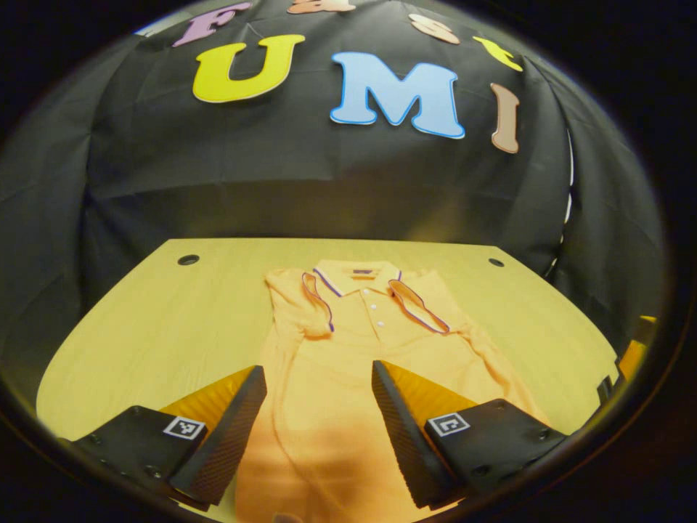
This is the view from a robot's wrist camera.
The distance from the camera to the orange polo shirt at column 354, row 341 is 0.288 metres.
Point column 433, row 145 is farther from the camera than the wooden table at column 165, row 319 by 0.254 metres.
Depth comparison of point column 443, row 367 and point column 422, row 171: the farther is point column 422, row 171.
The distance between the camera and point column 163, row 362 comes out to 0.204 metres.
The distance from the camera to point column 143, row 352 is 0.203 metres.
Relative to the camera, point column 215, row 342 sits at a depth of 0.258 metres.
distance from the wooden table at column 165, row 319 to the orange polo shirt at column 354, row 341 is roughly 0.295 metres
The photo places point column 280, row 359 at a depth of 0.245 metres.
